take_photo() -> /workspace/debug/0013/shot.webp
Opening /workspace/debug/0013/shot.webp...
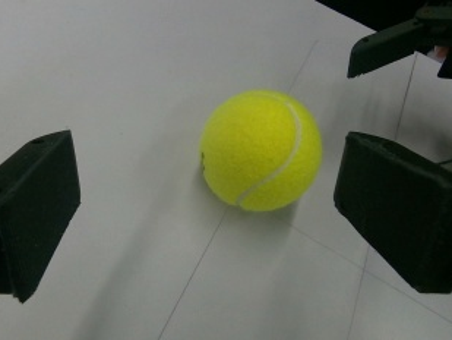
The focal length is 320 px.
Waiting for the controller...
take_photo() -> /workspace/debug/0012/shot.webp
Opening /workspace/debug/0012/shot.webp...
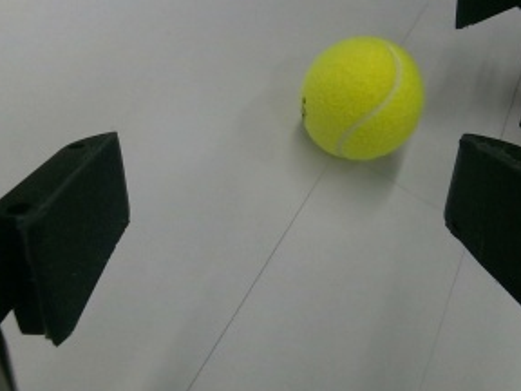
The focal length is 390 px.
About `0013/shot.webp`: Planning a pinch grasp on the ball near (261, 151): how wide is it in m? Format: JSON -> {"value_m": 0.061}
